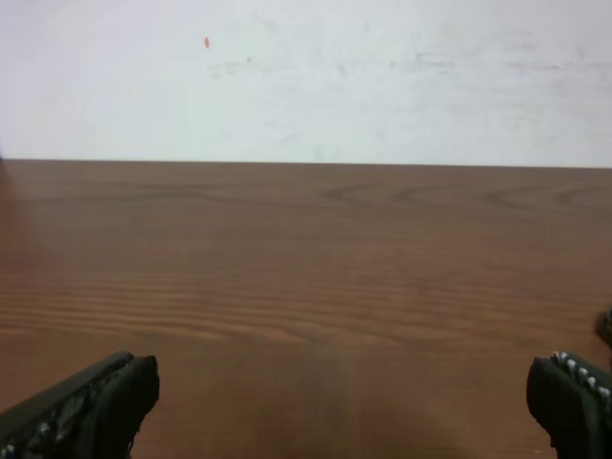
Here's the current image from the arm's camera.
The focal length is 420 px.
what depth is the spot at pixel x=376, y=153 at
Along the camera's viewing axis, the spot at pixel x=376, y=153 is 60.0 centimetres out.
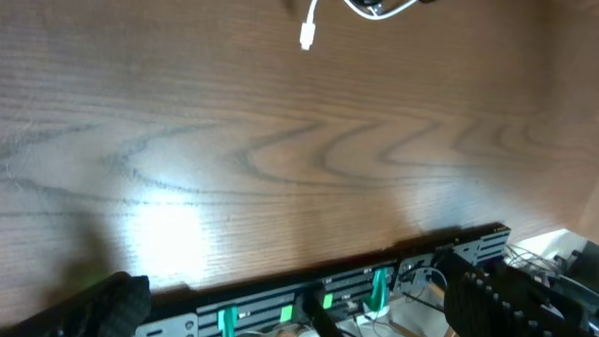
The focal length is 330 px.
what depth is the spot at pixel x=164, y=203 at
Along the camera's viewing axis, the spot at pixel x=164, y=203 is 32.3 centimetres out.
